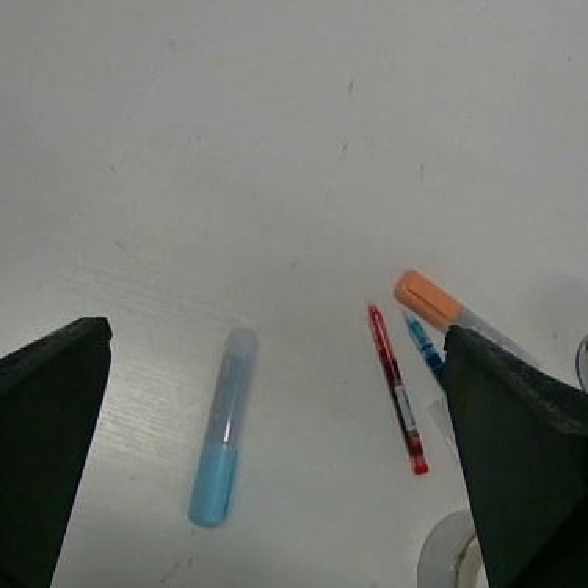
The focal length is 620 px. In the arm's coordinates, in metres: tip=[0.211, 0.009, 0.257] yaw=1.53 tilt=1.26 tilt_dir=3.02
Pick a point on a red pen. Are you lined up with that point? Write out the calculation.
Red pen: pixel (380, 333)
Spot straight below the gripper: (183, 436)
Gap right in the picture ≈ 0.128 m
Gap up in the picture ≈ 0.072 m
Picture right, in the arm's axes = (cos(yaw), sin(yaw)) = (cos(1.53), sin(1.53)) = (0.041, 0.999)
Picture up, in the arm's axes = (-sin(yaw), cos(yaw)) = (-0.999, 0.041)
Move = gap right × picture right + gap up × picture up = 0.128 × (0.041, 0.999) + 0.072 × (-0.999, 0.041) = (-0.067, 0.131) m
Target = tip + move = (0.211, 0.009) + (-0.067, 0.131) = (0.144, 0.140) m
Length of the move = √((-0.067)² + 0.131²) = 0.147 m
Lined up (within 0.02 m)? 0.147 ≥ 0.02, so no
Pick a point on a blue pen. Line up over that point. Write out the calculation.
Blue pen: pixel (220, 457)
Spot straight below the gripper: (183, 436)
Gap right in the picture ≈ 0.022 m
Gap up in the picture ≈ -0.012 m
Picture right, in the arm's axes = (cos(yaw), sin(yaw)) = (cos(1.53), sin(1.53)) = (0.041, 0.999)
Picture up, in the arm's axes = (-sin(yaw), cos(yaw)) = (-0.999, 0.041)
Move = gap right × picture right + gap up × picture up = 0.022 × (0.041, 0.999) + (-0.012) × (-0.999, 0.041) = (0.013, 0.021) m
Target = tip + move = (0.211, 0.009) + (0.013, 0.021) = (0.224, 0.030) m
Length of the move = √(0.013² + 0.021²) = 0.025 m
Lined up before moving (within 0.02 m)? 0.025 ≥ 0.02, so no
